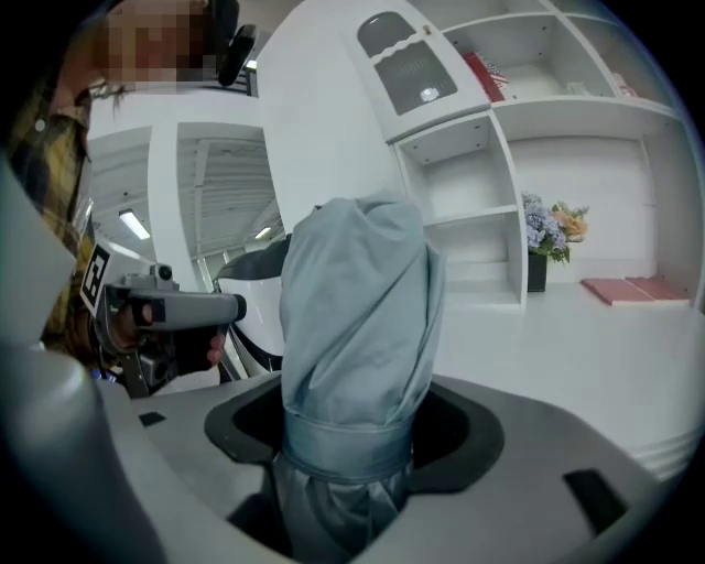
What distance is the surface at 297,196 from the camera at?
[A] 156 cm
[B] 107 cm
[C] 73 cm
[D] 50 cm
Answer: [B]
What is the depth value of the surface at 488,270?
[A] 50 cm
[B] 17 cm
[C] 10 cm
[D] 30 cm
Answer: [A]
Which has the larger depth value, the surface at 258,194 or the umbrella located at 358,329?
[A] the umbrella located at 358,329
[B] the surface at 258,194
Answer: [B]
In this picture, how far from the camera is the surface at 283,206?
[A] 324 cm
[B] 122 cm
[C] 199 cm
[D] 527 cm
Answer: [B]
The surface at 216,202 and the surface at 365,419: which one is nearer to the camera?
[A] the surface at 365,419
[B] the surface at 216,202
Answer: [A]
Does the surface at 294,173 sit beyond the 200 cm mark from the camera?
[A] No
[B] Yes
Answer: [A]
